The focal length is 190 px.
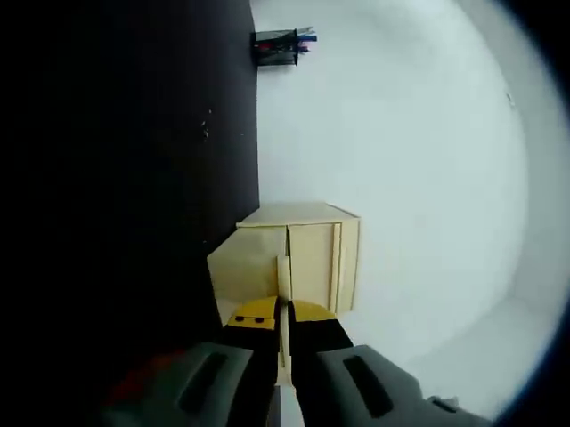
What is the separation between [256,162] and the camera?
36.4cm

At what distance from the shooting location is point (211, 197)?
0.14 metres

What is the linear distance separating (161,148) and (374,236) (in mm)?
421

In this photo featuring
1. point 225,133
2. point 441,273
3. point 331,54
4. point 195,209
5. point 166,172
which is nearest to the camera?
point 166,172

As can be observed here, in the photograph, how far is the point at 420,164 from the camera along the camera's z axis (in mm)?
375

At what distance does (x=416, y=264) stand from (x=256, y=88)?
0.59 metres

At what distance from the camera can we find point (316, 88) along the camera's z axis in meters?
0.35

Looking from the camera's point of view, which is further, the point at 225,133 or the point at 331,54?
the point at 331,54

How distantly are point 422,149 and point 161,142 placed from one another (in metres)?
0.51

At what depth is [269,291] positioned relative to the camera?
0.403 ft

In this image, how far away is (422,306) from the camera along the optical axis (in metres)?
0.43

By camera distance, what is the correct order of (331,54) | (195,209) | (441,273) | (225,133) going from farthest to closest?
(441,273)
(331,54)
(225,133)
(195,209)

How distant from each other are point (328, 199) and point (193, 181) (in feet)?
1.01

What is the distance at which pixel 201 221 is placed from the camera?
0.394 ft

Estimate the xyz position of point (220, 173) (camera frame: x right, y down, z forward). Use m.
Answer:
(-0.063, -0.037, 0.161)

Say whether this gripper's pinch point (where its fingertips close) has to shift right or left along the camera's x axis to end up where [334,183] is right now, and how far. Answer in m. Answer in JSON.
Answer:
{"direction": "right", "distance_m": 0.095}

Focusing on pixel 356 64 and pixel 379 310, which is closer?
pixel 356 64

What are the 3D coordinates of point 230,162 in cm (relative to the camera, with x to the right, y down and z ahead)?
(-6.3, -5.4, 19.0)

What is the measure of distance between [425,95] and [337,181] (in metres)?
0.39

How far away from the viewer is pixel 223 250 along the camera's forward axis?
13.0 centimetres

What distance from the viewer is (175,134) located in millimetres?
83

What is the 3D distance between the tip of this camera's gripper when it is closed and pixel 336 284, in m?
0.08

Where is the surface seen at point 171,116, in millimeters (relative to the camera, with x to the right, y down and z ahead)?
(-63, -51, 76)

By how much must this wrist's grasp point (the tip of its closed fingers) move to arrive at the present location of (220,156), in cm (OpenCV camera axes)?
(-6.1, -10.3, 3.7)

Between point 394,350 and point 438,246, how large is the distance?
0.40 m

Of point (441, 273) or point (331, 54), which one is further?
point (441, 273)

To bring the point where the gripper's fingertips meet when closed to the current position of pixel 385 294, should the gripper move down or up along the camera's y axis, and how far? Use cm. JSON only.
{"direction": "down", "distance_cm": 16.5}
